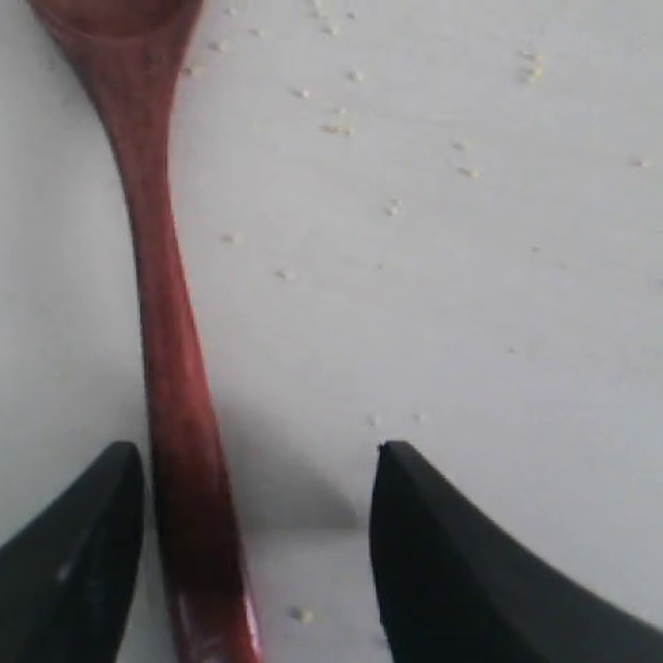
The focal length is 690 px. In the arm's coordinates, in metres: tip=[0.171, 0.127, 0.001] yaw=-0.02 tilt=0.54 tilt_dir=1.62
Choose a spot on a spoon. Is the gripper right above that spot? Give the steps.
Spoon: pixel (124, 48)
Spot straight below the gripper: (261, 485)
Error right in the picture ≈ -0.030 m
Error up in the picture ≈ 0.088 m
Picture right, in the arm's axes = (cos(yaw), sin(yaw)) = (cos(-0.02), sin(-0.02)) = (1.000, -0.020)
Picture up, in the arm's axes = (-sin(yaw), cos(yaw)) = (0.020, 1.000)
Move = error right × picture right + error up × picture up = -0.030 × (1.000, -0.020) + 0.088 × (0.020, 1.000) = (-0.028, 0.089) m
Target = tip + move = (0.171, 0.127) + (-0.028, 0.089) = (0.143, 0.216) m
Length of the move = √((-0.028)² + 0.089²) = 0.093 m
Lined up (within 0.02 m)? 0.093 ≥ 0.02, so no
